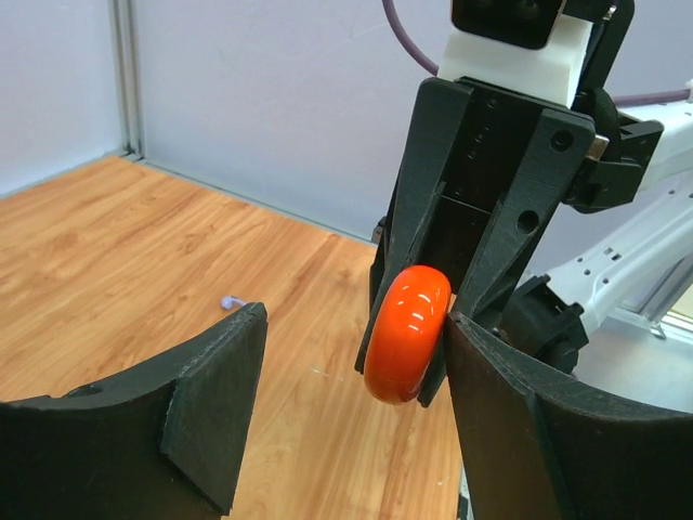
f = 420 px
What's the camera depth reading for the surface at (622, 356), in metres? 0.624 m
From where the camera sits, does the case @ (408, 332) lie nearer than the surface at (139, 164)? yep
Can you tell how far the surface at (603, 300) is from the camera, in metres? 0.408 m
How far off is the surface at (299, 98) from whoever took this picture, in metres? 0.729 m
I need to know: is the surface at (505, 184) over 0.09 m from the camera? yep
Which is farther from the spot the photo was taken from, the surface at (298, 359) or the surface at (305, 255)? the surface at (305, 255)
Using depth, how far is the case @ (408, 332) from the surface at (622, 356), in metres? 0.638 m
